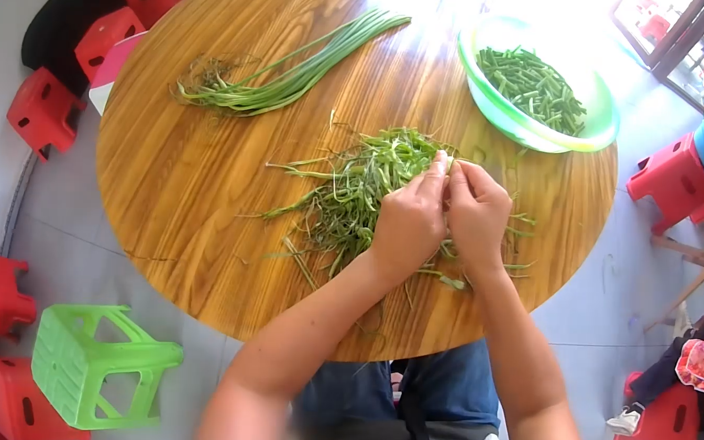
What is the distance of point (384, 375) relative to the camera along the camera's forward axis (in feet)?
1.746

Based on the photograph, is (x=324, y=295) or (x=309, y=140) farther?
(x=309, y=140)

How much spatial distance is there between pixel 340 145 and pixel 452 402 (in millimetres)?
455

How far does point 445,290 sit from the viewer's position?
1.212ft

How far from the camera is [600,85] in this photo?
1.334 feet

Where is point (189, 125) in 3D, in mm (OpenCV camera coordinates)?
(-259, -149, 447)

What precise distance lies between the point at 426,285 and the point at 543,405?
201mm

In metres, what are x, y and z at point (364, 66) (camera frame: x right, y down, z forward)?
(0.017, -0.258, 0.495)

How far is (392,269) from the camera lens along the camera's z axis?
0.963 feet

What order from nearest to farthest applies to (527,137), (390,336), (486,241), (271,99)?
(486,241), (390,336), (527,137), (271,99)

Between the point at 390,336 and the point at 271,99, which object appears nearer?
the point at 390,336

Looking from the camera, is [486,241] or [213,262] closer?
[486,241]

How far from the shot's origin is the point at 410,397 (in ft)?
1.659

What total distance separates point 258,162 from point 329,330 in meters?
0.252

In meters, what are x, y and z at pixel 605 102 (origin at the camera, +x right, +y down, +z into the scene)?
(0.428, -0.208, 0.395)

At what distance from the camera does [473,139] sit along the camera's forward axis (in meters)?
0.447

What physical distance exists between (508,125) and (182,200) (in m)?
0.478

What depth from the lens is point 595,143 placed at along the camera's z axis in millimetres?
351

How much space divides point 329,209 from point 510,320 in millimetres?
241

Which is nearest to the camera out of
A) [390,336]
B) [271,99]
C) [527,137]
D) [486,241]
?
[486,241]

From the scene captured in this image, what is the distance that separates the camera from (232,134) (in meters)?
0.442

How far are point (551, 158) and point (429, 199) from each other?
312 millimetres

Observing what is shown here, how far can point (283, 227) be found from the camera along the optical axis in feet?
1.302
